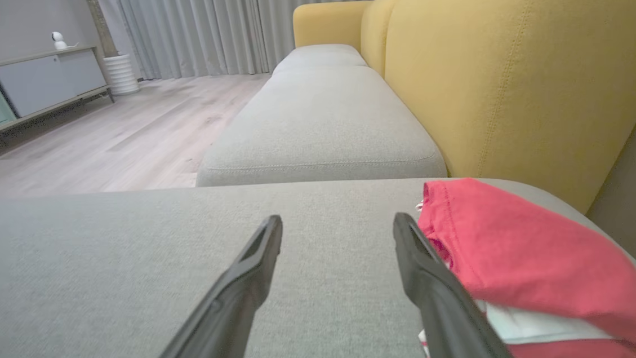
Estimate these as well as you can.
Operator: Pixel <66, 176>: less than 2 m from camera? True or false?
Robot: true
Operator: Which is nearer to the camera, would you say: pixel <281, 131> or pixel <470, 234>?
Robot: pixel <470, 234>
Operator: Depth reading at pixel <302, 23>?
Robot: 2.52 m
